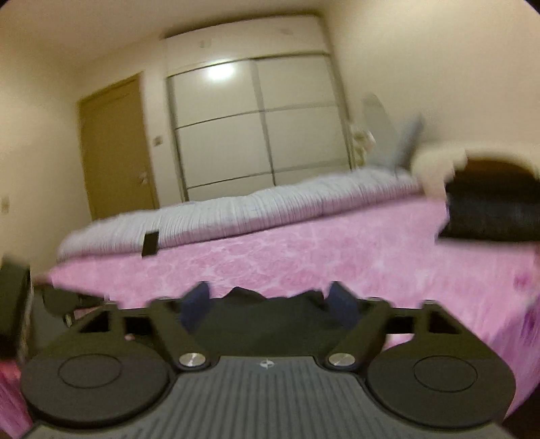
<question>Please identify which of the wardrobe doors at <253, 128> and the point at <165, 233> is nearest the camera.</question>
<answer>The point at <165, 233>.</answer>
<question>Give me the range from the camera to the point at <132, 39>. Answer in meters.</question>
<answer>1.973 m.</answer>
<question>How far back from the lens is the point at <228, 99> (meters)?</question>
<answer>2.216 m.</answer>
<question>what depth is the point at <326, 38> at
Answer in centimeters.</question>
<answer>214.9 cm.</answer>
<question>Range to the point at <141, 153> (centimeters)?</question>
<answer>228.9 cm.</answer>
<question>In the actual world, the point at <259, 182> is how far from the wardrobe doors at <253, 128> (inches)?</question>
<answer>20.7 in.</answer>
